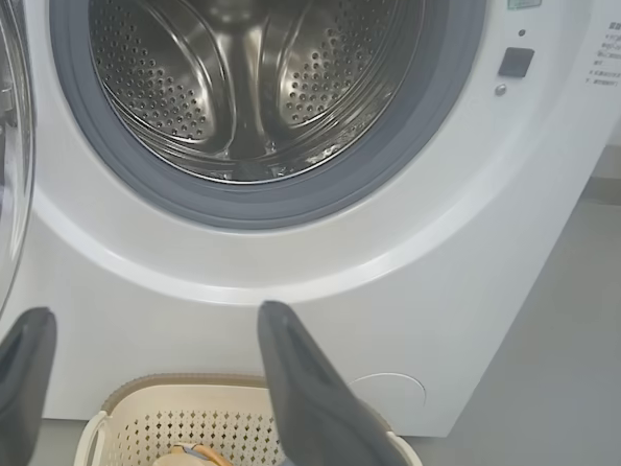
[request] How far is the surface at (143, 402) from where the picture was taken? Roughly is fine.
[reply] 20 in.
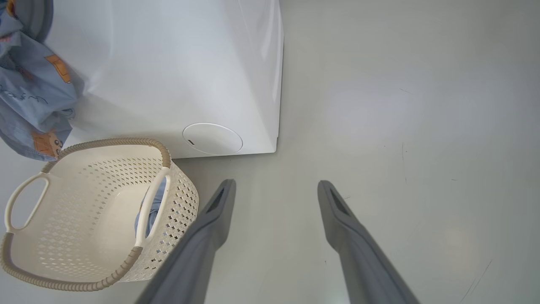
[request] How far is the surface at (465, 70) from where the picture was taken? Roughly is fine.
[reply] 17 in.
